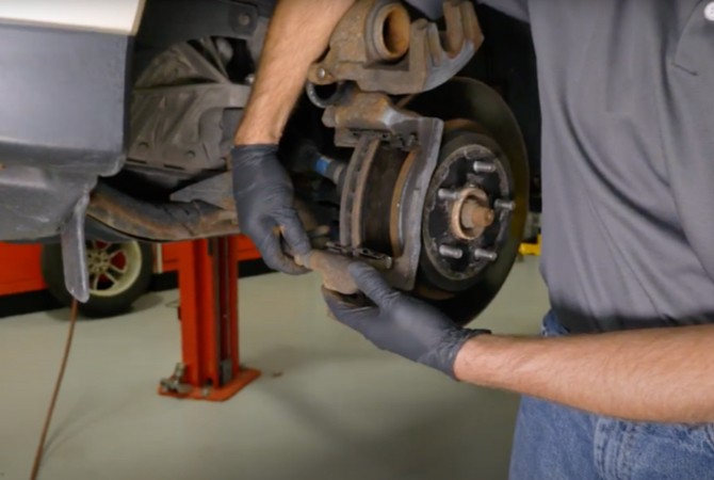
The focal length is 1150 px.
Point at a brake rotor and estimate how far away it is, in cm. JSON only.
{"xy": [477, 189], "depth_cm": 154.6}
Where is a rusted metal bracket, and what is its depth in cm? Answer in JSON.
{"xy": [406, 181], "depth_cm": 147.1}
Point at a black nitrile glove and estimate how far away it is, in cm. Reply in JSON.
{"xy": [400, 322], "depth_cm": 136.1}
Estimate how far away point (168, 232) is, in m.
1.588
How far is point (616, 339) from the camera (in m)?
1.261
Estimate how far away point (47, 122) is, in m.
1.168
